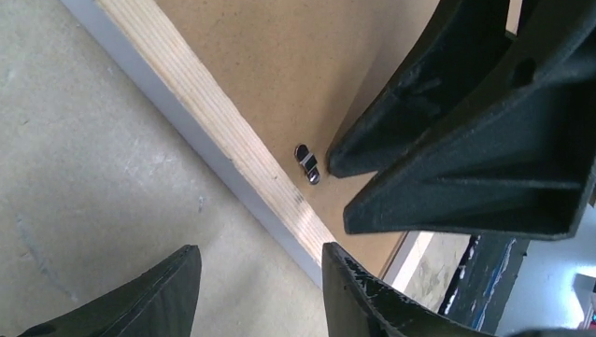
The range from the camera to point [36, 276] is 0.120 m.
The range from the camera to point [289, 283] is 0.199 m.
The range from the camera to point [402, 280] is 0.237 m.
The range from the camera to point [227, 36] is 0.147 m.
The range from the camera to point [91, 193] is 0.130 m.
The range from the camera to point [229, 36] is 0.148 m.
